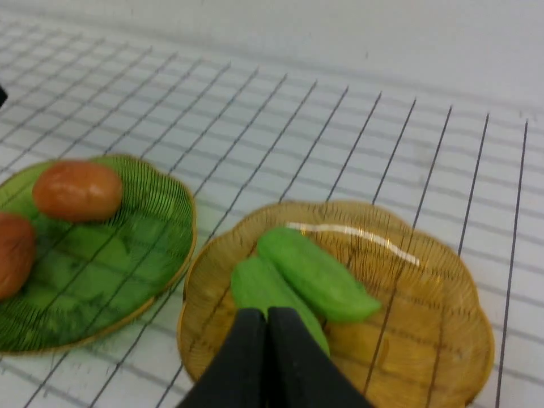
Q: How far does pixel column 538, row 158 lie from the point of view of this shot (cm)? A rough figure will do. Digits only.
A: 64
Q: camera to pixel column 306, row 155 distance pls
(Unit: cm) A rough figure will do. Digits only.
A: 64
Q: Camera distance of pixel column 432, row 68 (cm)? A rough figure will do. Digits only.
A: 73
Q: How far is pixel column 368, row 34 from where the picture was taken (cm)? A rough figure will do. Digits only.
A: 73
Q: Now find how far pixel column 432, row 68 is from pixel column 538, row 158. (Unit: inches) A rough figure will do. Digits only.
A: 7
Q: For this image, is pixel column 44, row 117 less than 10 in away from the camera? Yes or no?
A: No.
